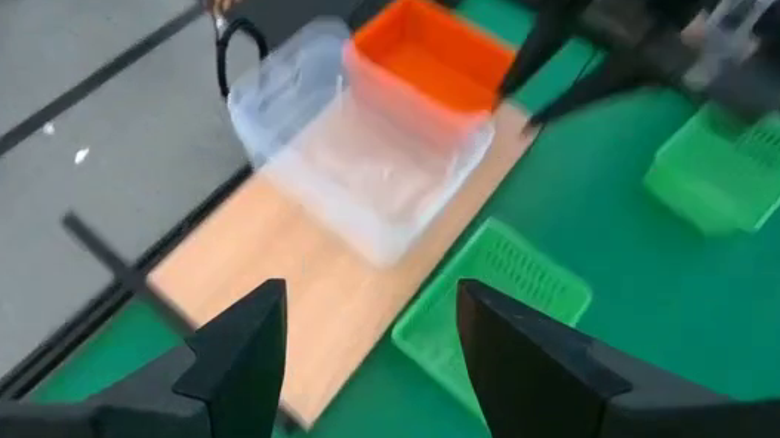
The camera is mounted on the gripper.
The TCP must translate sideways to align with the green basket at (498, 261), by 0.155 m to the right.
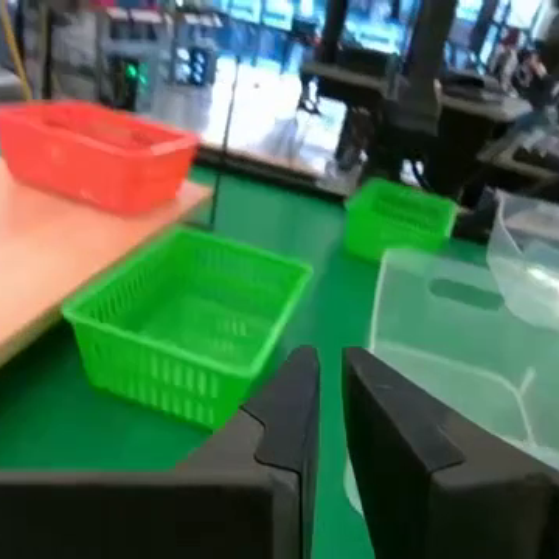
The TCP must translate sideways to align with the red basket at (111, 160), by 0.143 m to the left.
